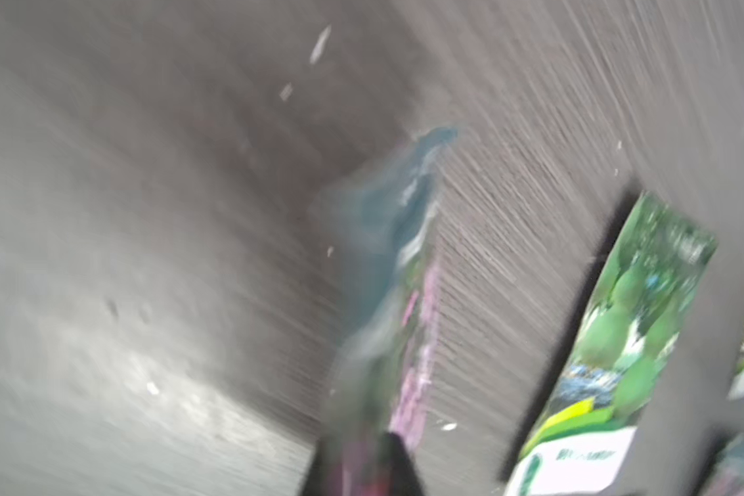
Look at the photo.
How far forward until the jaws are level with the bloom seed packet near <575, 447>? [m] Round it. About 0.11 m along the axis.
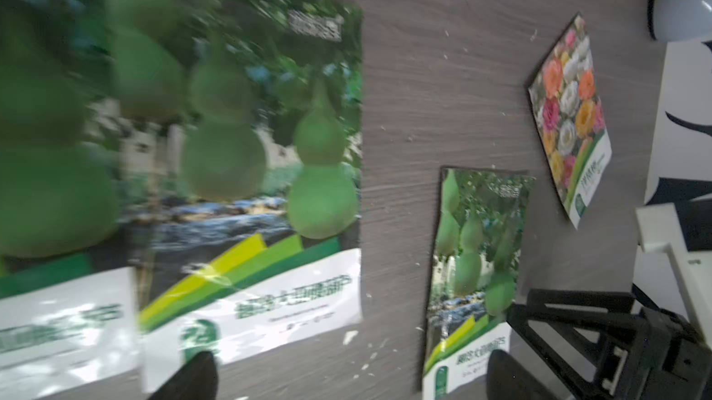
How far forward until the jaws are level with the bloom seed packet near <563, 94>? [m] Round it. About 0.24 m along the axis.
